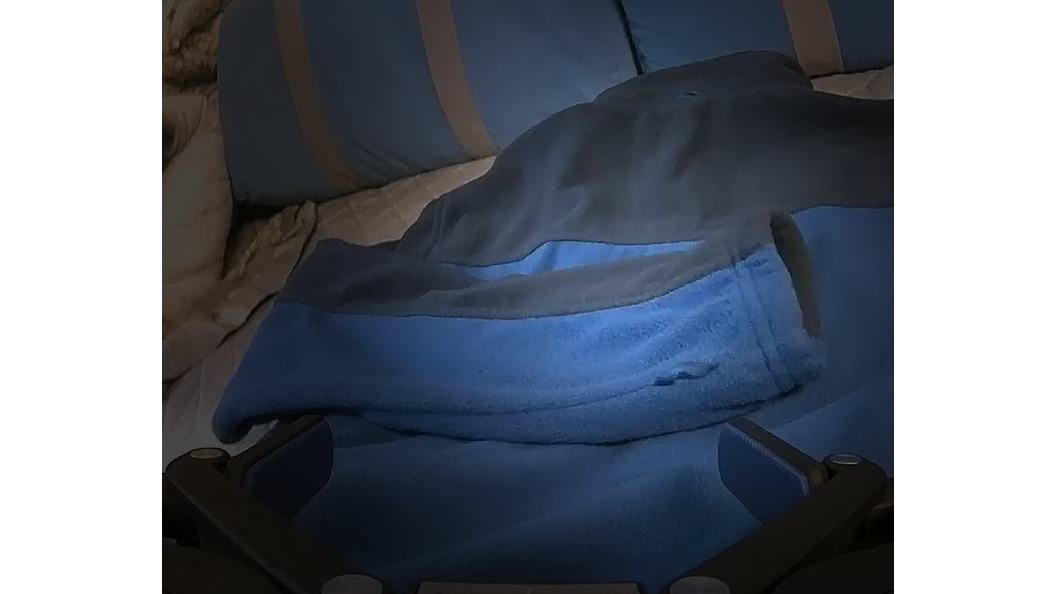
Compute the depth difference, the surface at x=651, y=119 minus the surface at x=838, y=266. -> 152 millimeters
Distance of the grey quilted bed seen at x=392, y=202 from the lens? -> 691 millimeters
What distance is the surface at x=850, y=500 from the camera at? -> 73 millimeters
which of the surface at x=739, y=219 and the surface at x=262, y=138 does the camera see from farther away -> the surface at x=262, y=138
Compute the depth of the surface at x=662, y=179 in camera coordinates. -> 397 millimeters
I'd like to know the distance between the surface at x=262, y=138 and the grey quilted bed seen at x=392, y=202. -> 221 millimeters
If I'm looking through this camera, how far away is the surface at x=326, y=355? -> 358 millimeters
